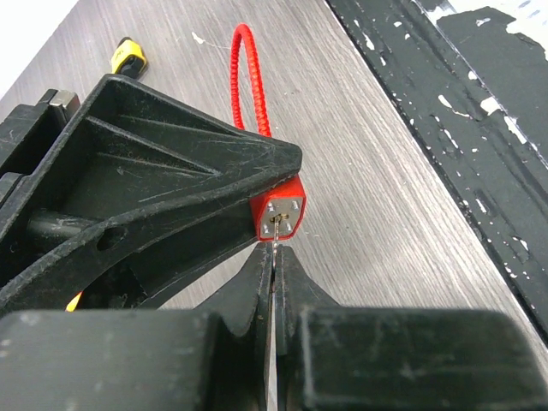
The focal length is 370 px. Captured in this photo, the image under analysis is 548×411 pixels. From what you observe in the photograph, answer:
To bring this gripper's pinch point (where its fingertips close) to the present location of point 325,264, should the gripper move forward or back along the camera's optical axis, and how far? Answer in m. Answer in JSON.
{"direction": "forward", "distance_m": 0.189}

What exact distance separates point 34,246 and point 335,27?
1.141ft

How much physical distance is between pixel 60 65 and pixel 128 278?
65.9 centimetres

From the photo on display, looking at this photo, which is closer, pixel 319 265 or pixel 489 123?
pixel 489 123

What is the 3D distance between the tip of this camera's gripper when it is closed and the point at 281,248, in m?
0.013

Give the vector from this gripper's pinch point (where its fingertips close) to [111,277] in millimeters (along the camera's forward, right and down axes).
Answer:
(2, -65, 11)

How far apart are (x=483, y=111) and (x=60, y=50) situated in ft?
2.287

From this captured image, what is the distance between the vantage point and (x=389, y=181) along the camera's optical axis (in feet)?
1.041

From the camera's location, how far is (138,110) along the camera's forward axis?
0.466ft

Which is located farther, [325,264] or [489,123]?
[325,264]

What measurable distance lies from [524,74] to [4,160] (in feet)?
1.060

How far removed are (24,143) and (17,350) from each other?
0.110m

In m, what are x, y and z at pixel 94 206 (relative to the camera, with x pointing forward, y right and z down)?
(0.120, -0.058, 0.000)

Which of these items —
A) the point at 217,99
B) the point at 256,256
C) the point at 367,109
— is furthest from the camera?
the point at 217,99

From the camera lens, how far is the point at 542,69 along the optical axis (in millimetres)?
265

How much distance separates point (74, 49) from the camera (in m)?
0.641

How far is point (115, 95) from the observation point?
0.137 metres

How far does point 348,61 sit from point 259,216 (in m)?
0.258

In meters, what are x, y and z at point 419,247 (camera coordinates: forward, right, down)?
(0.297, 0.117, 0.034)

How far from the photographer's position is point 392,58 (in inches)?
13.01

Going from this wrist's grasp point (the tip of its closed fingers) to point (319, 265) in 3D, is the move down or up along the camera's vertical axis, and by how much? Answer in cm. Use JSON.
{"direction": "down", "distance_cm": 3.7}

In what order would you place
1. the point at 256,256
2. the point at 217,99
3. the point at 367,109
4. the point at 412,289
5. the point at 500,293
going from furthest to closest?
the point at 217,99
the point at 367,109
the point at 412,289
the point at 500,293
the point at 256,256

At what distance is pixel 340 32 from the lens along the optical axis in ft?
1.193

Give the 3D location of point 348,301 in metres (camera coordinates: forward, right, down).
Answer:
(0.322, 0.065, 0.084)

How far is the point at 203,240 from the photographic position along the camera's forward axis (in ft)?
0.541

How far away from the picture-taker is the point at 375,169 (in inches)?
12.82

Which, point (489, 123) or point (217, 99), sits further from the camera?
point (217, 99)
